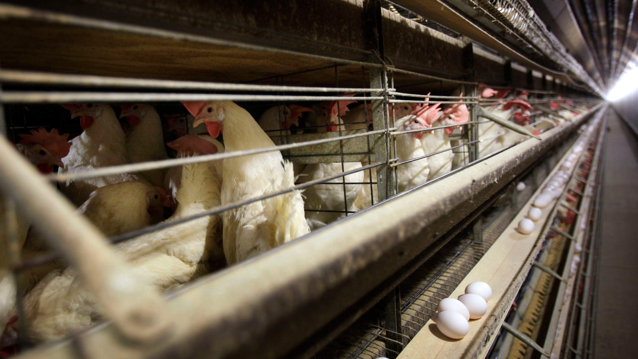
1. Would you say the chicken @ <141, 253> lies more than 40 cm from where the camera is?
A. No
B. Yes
B.
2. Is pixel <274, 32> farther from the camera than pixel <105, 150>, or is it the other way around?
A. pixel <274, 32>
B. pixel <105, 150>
B.
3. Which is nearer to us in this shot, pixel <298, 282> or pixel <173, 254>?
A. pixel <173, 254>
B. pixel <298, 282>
B.
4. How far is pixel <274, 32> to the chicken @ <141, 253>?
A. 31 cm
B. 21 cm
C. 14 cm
A.
